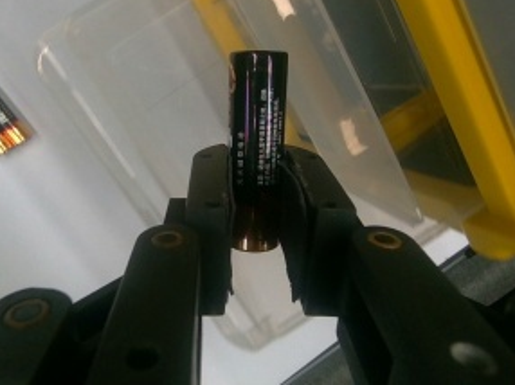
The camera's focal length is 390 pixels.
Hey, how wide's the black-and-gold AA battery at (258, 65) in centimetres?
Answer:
Somewhere near 1.4 centimetres.
